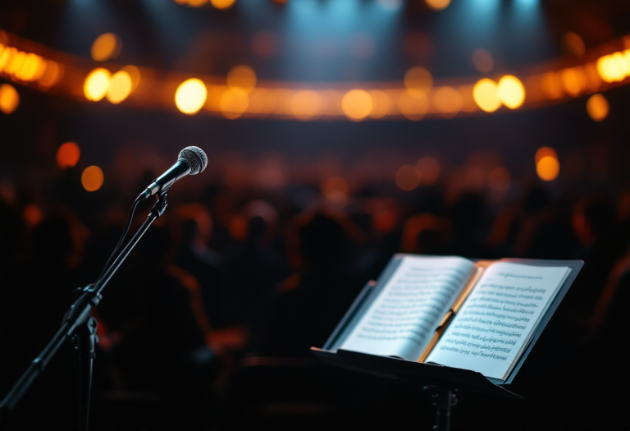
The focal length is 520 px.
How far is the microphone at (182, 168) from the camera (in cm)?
155.0
